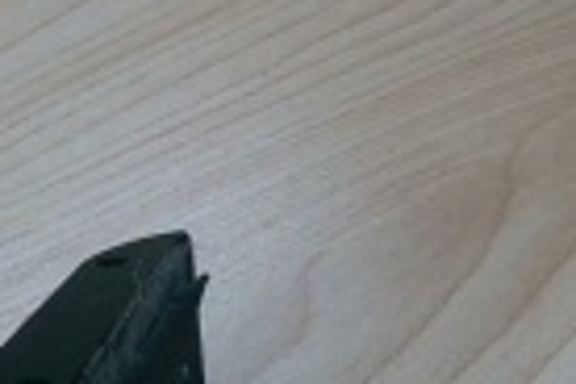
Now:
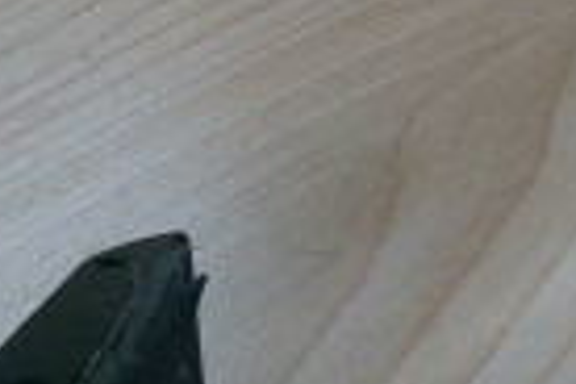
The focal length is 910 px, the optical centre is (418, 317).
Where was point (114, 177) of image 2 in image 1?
[287, 167]
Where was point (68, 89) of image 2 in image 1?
[252, 98]
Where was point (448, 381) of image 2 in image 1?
[547, 345]
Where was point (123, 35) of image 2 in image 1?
[295, 60]
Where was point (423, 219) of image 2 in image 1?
[529, 218]
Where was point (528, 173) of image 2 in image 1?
out of view
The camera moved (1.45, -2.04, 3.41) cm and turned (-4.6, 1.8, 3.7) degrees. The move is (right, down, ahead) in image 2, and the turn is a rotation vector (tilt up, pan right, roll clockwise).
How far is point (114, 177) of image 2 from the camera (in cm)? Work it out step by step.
In image 1: (287, 167)
Lens distortion: small
Without the rotation = (287, 167) rotated by (4.6, -1.8, -3.7) degrees = (243, 100)
Parallax in x = 243 − 114 = 129 px
Pixels from centre = 243 − 418 = -175 px
Depth = (focal length × move right − pixels from centre × move ahead) / parallax = (910 × 1.45 − (-175) × 3.41) / 129 = (1319.5 − (-596.75)) / 129 = 1916.25 / 129 = 14.9 cm
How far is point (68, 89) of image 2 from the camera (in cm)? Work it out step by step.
In image 1: (252, 98)
Lens distortion: small
Without the rotation = (252, 98) rotated by (4.6, -1.8, -3.7) degrees = (202, 30)
Parallax in x = 202 − 68 = 134 px
Pixels from centre = 202 − 418 = -216 px
Depth = (focal length × move right − pixels from centre × move ahead) / parallax = (910 × 1.45 − (-216) × 3.41) / 134 = (1319.5 − (-736.56)) / 134 = 2056.06 / 134 = 15.3 cm
